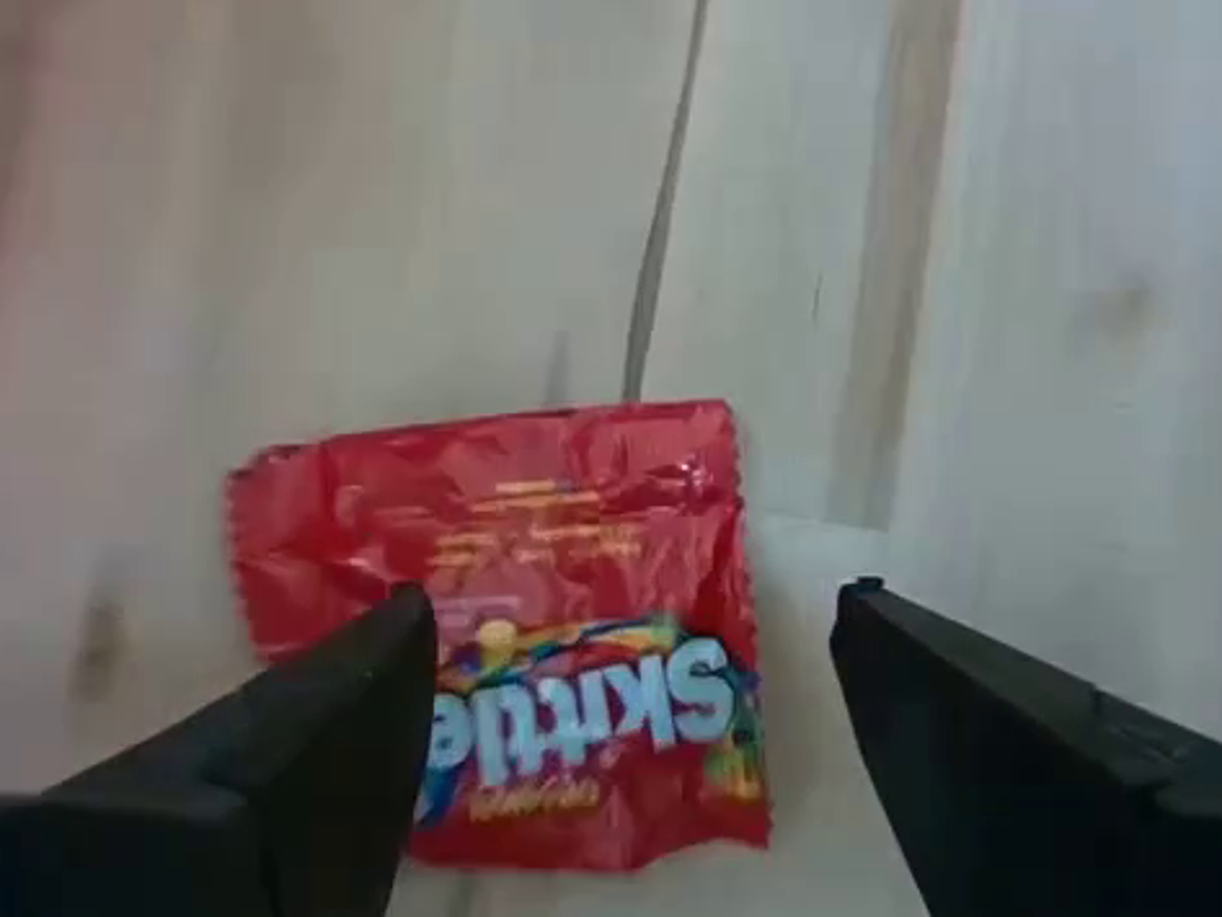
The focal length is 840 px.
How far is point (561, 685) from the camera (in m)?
0.13
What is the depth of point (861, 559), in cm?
13.9
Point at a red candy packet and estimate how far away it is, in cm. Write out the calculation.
Pixel: (554, 515)
Edges: (475, 418), (519, 866)
Span in the image = sqrt((519 - 475)^2 + (866 - 418)^2) = 450 px
Actual span ≈ 7.1 cm
Distance from the camera = focal length * actual span / span in the image = 840 * 7.1 / 450 = 13.3 cm
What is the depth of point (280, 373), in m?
0.15
